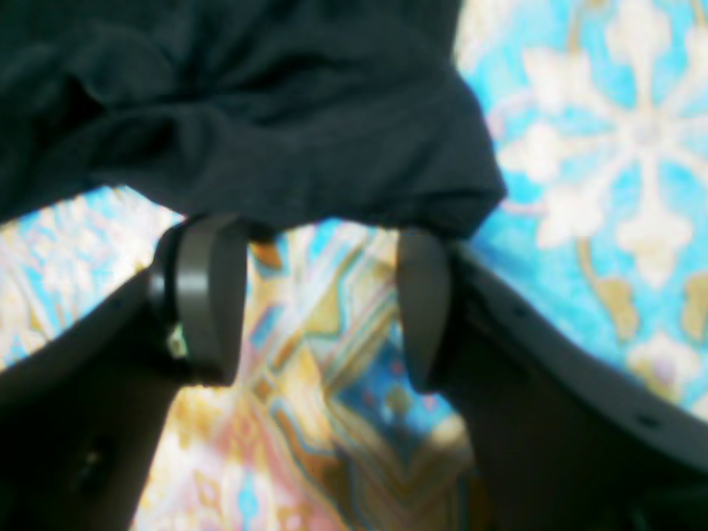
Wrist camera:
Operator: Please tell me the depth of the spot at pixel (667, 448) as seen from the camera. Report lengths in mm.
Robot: The spot at pixel (667, 448) is at a depth of 50 mm.
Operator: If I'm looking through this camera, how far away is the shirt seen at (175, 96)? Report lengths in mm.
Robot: The shirt seen at (175, 96) has a depth from the camera of 135 mm.
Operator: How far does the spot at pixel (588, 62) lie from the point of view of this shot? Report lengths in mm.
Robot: In this image, the depth of the spot at pixel (588, 62) is roughly 98 mm.
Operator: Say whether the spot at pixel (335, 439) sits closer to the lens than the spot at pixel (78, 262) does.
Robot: yes
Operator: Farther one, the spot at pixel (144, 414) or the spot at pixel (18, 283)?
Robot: Of the pair the spot at pixel (144, 414) and the spot at pixel (18, 283), the one farther out is the spot at pixel (18, 283).
